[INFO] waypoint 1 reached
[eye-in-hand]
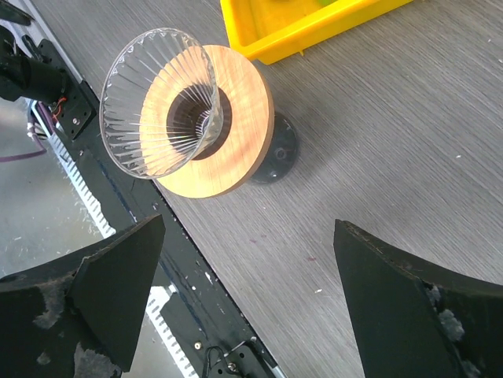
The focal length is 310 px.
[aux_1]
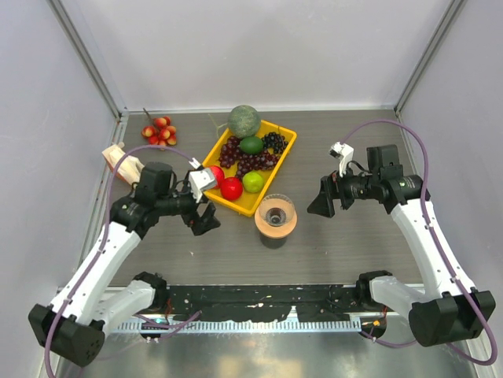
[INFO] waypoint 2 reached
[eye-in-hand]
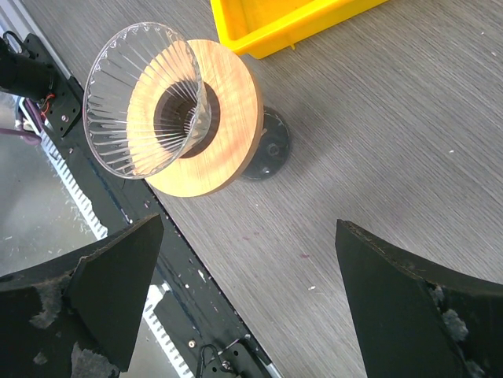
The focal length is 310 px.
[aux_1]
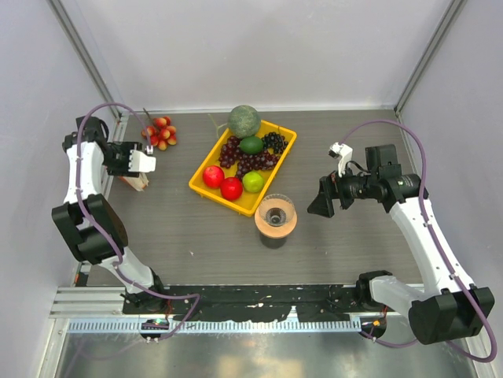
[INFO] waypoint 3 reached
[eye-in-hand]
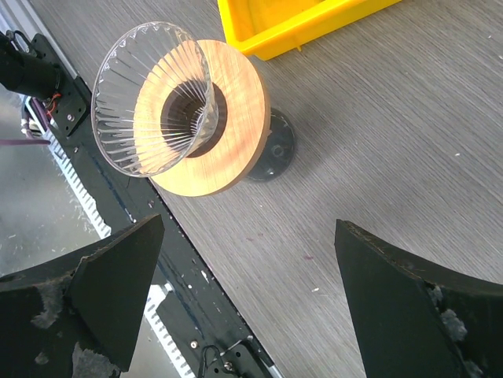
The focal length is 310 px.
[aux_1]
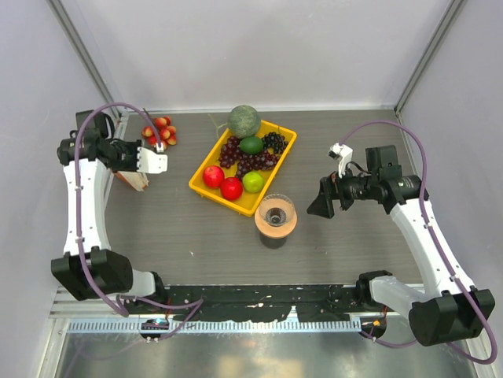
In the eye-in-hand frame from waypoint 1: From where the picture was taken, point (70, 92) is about 20 in away.
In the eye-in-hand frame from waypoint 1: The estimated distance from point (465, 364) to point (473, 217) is 11 in.
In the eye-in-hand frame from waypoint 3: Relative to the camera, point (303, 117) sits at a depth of 14 in.
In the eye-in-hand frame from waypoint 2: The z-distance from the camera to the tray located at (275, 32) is 11 in.
